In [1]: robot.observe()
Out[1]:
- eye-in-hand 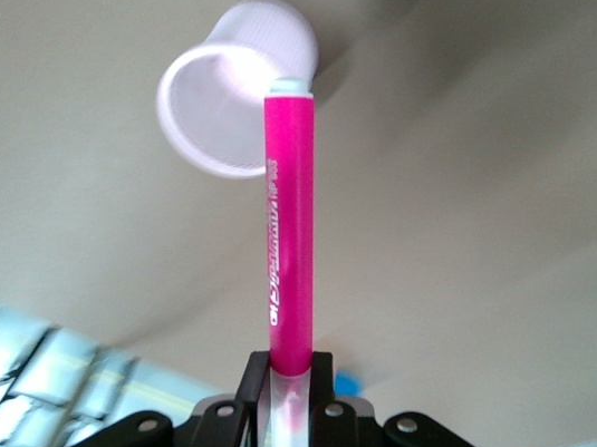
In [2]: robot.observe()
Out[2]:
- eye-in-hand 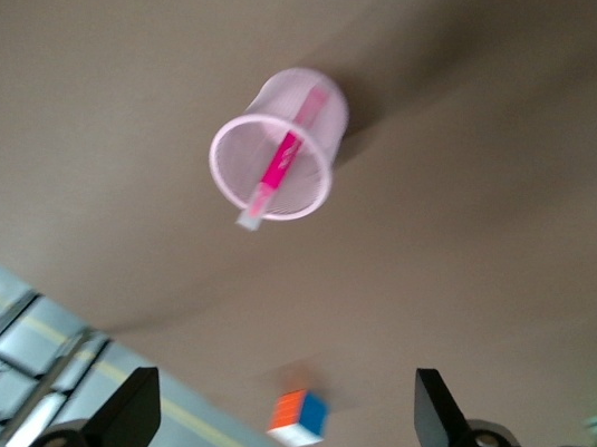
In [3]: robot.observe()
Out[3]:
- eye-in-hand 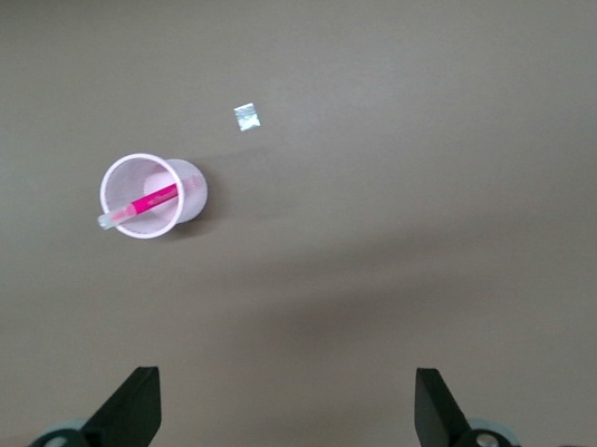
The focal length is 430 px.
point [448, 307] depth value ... 54.7 cm.
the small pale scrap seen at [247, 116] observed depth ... 53.2 cm.
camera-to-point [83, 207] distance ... 56.9 cm.
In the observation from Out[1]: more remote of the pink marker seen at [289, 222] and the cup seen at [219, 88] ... The cup.
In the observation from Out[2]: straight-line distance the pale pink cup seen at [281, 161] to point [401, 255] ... 19.7 cm.
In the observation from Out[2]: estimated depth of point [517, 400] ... 58.8 cm.
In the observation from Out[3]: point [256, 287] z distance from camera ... 56.5 cm.
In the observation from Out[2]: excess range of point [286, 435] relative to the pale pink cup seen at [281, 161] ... 37.2 cm.
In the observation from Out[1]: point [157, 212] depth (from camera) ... 46.7 cm.
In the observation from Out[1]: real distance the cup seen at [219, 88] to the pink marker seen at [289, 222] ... 23.9 cm.
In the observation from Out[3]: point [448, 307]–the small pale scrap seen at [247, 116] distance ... 34.9 cm.
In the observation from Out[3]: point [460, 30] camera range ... 49.5 cm.
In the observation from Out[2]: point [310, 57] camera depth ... 34.1 cm.
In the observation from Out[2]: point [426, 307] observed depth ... 50.5 cm.
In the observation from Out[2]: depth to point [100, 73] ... 40.1 cm.
